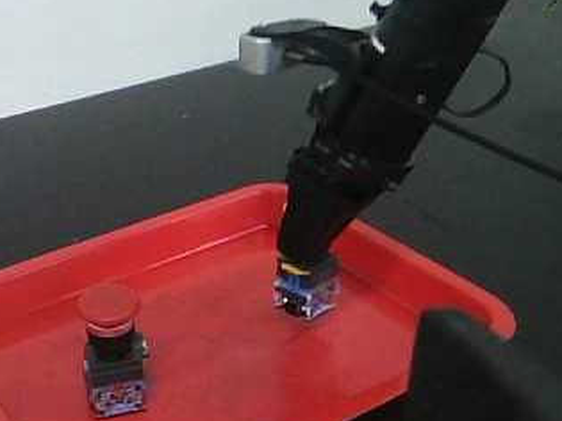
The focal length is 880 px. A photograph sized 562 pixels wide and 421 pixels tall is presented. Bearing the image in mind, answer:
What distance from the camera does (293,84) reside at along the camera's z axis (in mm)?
1074

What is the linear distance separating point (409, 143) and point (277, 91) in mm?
523

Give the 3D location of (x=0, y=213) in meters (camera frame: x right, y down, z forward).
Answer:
(-0.254, 0.004, 0.785)

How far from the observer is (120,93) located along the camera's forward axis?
1052mm

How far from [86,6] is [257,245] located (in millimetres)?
428

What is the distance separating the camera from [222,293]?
66.7cm

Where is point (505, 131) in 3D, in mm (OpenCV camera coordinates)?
(228, -83, 950)

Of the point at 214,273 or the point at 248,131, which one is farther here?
the point at 248,131

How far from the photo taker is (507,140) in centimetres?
92.4

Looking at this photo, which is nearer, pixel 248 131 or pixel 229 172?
pixel 229 172

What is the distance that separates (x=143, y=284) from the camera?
2.222 ft

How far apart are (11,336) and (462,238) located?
0.370m

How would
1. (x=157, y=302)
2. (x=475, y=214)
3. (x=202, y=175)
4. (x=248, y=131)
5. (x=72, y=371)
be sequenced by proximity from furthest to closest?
(x=248, y=131) > (x=202, y=175) > (x=475, y=214) > (x=157, y=302) > (x=72, y=371)

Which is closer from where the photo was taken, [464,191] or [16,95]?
[464,191]

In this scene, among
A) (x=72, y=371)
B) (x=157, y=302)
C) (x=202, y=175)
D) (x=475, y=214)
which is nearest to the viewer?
(x=72, y=371)

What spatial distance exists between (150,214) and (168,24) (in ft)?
1.240

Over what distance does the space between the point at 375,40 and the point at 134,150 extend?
0.428 meters

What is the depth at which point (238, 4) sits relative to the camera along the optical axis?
1.132 m

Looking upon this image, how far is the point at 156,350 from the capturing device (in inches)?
23.74

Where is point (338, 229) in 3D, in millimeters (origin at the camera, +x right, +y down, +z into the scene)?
(37, 12, 587)

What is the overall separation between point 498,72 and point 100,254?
617 millimetres

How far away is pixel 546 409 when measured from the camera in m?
0.097

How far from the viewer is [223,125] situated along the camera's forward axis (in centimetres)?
96.0
